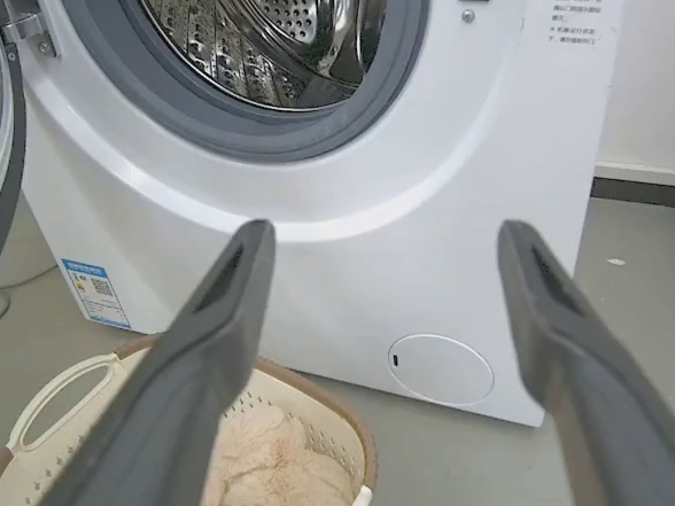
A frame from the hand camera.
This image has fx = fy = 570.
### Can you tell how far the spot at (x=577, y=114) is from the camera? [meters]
0.377m

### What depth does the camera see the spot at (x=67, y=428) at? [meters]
0.547m

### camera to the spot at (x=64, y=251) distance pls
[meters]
0.722m

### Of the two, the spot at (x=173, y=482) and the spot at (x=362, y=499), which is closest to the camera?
The spot at (x=173, y=482)

